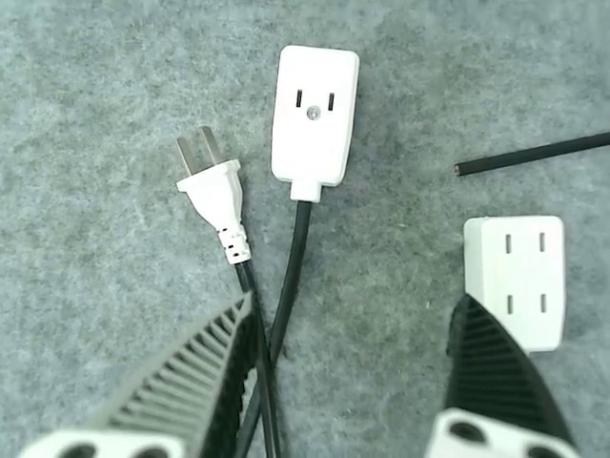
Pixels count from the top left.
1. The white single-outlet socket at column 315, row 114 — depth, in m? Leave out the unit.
0.149
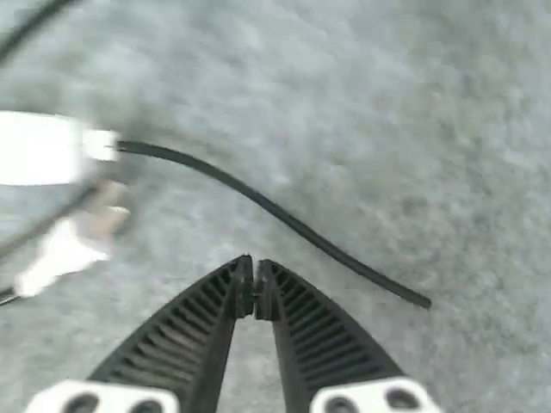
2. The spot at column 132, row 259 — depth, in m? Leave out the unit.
0.149
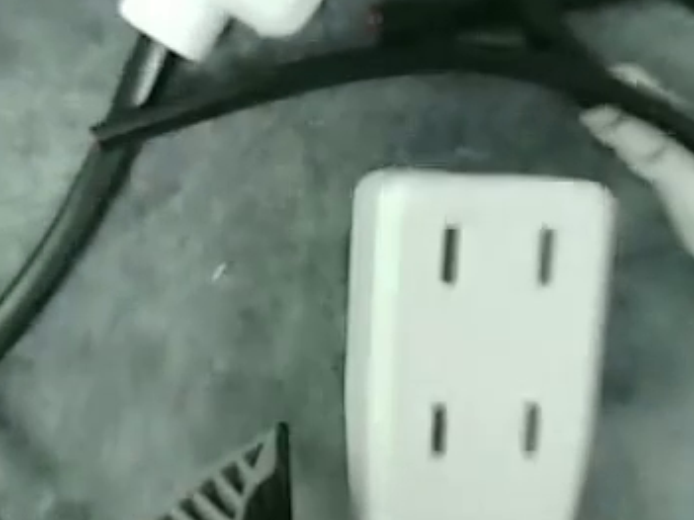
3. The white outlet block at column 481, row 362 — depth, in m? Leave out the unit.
0.097
